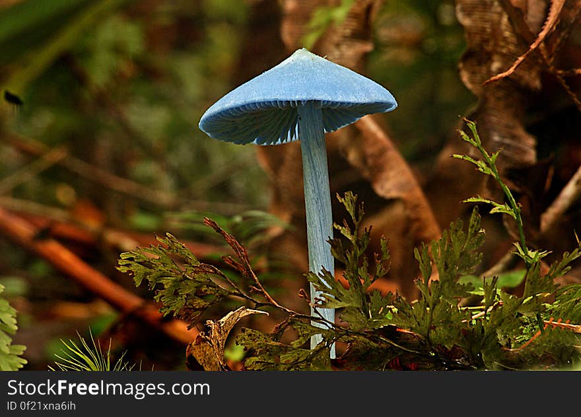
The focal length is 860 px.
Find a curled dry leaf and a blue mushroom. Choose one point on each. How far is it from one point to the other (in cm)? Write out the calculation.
Curled dry leaf: pixel (214, 342), depth ≈ 16.7 cm
Blue mushroom: pixel (305, 119), depth ≈ 17.6 cm
Gap across the image ≈ 4.8 cm
Depth gap = 17.6 - 16.7 = 0.9 cm
Total distance = √(gap across the image² + depth gap²) = √(4.8² + 0.9²) = 4.9 cm
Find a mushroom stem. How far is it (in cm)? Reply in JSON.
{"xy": [317, 202], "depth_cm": 17.7}
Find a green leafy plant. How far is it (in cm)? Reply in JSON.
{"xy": [88, 357], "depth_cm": 18.9}
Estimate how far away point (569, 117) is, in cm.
23.9
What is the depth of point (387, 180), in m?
0.232
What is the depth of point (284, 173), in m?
0.271
